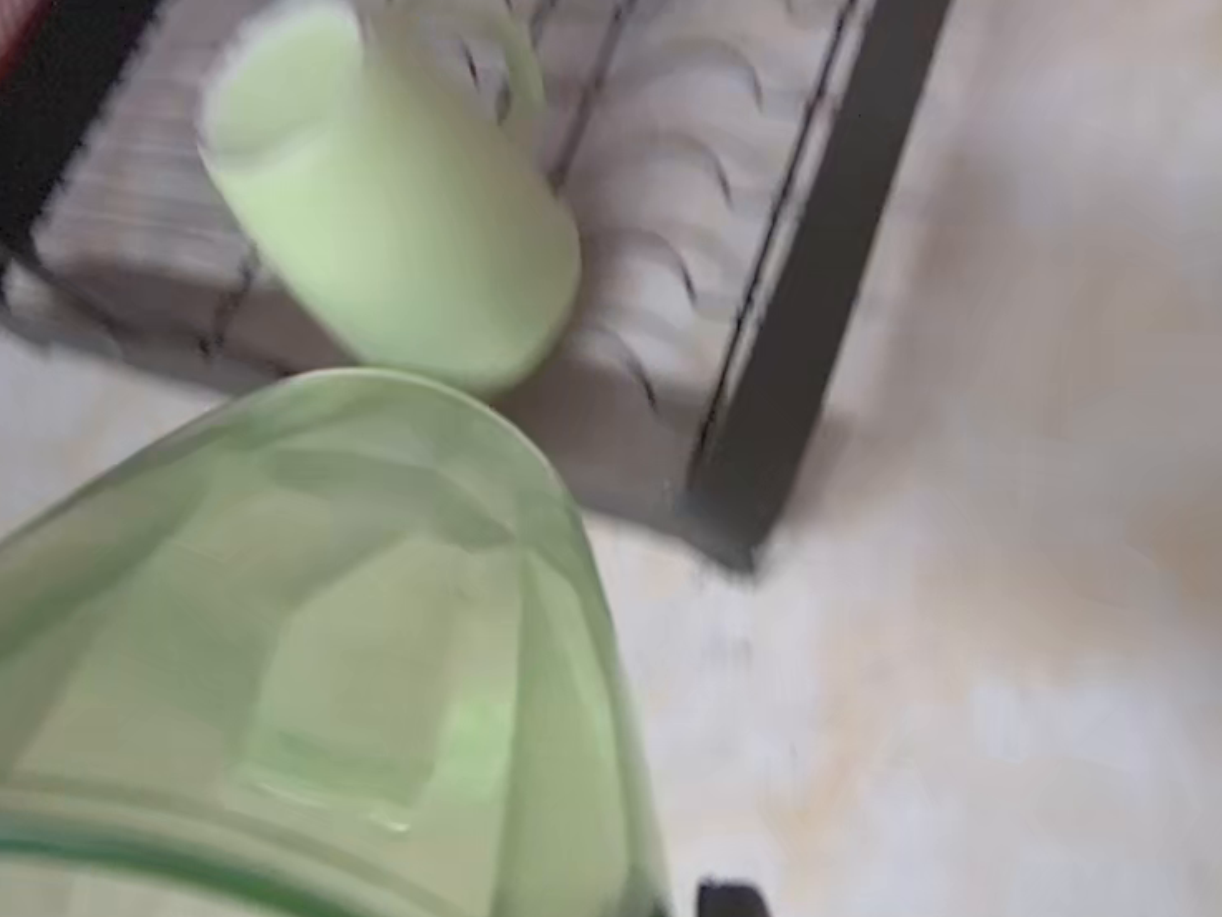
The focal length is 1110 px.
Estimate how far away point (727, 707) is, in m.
0.322
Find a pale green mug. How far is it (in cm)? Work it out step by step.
Pixel: (410, 229)
Opposite edges: (242, 227), (529, 159)
Size in the image = sqrt((529 - 242)^2 + (227 - 159)^2) = 295 px
Physical size: about 8.9 cm
Distance from the camera = focal length * physical size / size in the image = 1110 * 8.9 / 295 = 33.5 cm
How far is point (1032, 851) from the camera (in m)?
0.277
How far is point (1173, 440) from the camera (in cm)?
30.7
